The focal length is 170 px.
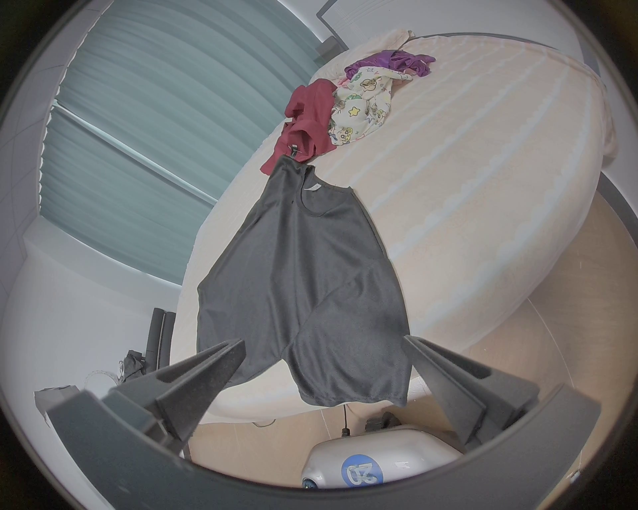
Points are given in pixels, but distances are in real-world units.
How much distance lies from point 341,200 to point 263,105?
160.2 centimetres

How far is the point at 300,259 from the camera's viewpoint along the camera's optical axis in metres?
0.273

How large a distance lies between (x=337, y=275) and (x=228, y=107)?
1.744 metres

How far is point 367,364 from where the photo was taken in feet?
0.516

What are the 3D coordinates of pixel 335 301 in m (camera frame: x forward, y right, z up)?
(0.203, 0.020, -0.056)

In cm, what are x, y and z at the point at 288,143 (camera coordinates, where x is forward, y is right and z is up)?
(35.5, -7.1, 25.9)

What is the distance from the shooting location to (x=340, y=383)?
167 mm

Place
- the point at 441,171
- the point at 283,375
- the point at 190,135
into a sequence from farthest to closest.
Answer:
the point at 190,135, the point at 283,375, the point at 441,171

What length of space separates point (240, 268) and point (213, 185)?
157.8 cm

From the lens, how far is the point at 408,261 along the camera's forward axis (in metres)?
0.169

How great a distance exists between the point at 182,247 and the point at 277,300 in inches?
91.36

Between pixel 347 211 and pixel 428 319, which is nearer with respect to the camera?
pixel 428 319

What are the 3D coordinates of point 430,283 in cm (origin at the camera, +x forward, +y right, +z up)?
(14.7, 10.7, -2.7)

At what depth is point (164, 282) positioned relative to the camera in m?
2.023

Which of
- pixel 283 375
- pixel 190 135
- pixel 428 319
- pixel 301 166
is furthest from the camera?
pixel 190 135

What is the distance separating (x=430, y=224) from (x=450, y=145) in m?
0.131

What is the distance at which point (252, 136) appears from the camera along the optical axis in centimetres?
132.2

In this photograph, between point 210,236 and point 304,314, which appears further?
point 210,236

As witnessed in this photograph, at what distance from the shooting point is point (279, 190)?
1.327 feet

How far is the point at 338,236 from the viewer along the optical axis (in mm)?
244

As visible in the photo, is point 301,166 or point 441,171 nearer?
point 441,171

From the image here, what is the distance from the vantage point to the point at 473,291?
0.396 feet

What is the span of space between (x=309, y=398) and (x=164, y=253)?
8.604ft
